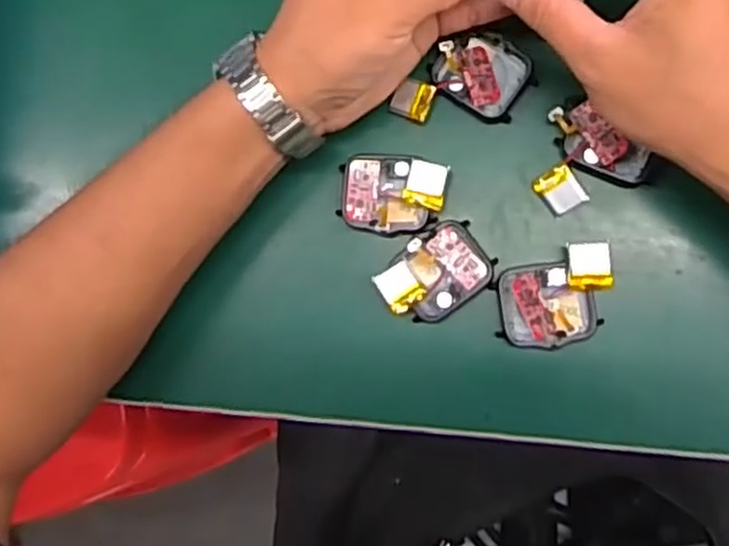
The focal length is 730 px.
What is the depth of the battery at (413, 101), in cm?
36.1
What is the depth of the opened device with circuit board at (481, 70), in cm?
35.9
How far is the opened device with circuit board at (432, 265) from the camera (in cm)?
34.9
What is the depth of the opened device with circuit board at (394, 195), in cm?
35.7
